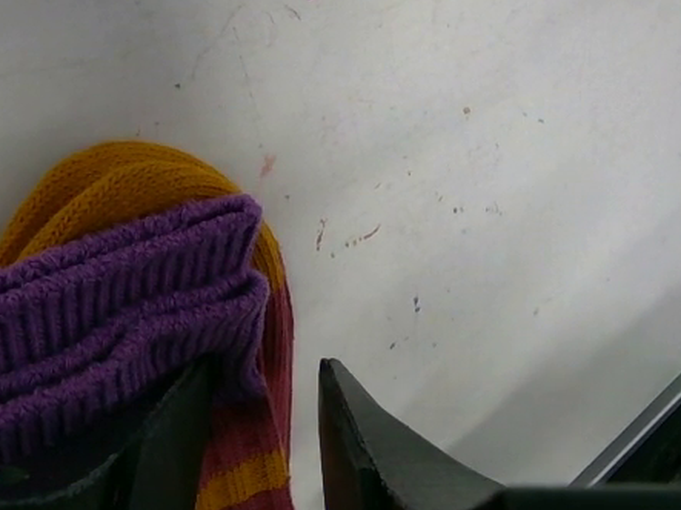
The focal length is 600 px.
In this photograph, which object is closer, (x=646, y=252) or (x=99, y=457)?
(x=99, y=457)

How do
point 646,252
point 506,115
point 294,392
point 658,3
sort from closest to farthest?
point 294,392, point 506,115, point 658,3, point 646,252

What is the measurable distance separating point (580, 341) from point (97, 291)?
0.244 metres

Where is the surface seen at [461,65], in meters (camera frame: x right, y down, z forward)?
(0.035, -0.056, 0.186)

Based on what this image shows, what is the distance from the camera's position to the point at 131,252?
11.0 cm

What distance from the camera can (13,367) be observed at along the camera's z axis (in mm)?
101

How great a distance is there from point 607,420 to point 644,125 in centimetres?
16.7

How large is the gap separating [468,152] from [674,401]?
28.6cm

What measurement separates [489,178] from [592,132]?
0.193 ft

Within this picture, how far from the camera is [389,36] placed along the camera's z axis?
0.543 feet

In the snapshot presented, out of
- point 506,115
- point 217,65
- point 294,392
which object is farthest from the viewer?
point 506,115

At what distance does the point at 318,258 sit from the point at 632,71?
156mm

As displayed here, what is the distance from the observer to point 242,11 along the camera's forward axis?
137 millimetres

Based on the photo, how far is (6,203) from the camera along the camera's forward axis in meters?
0.116

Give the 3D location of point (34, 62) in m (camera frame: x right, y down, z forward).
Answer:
(-0.059, -0.037, 0.113)

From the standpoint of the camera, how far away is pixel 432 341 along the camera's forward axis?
0.715 feet

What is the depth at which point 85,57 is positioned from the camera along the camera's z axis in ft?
0.388

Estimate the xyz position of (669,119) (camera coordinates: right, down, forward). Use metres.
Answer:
(0.141, -0.058, 0.276)

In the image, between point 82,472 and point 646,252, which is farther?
point 646,252

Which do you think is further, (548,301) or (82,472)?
(548,301)

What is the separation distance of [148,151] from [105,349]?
0.045 meters

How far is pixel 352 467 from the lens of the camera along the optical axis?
81mm

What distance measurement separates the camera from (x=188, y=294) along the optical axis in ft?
0.395
